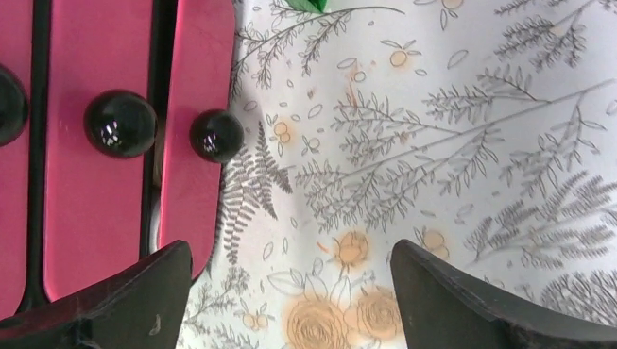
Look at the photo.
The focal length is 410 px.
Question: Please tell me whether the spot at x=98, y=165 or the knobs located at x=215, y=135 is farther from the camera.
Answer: The knobs located at x=215, y=135

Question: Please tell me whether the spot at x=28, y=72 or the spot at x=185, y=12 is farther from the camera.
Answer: The spot at x=185, y=12

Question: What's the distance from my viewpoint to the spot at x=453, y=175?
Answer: Around 21.0 centimetres

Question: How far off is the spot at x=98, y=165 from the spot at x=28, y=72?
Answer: Around 4.7 centimetres

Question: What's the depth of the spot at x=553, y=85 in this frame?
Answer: Around 19.2 centimetres

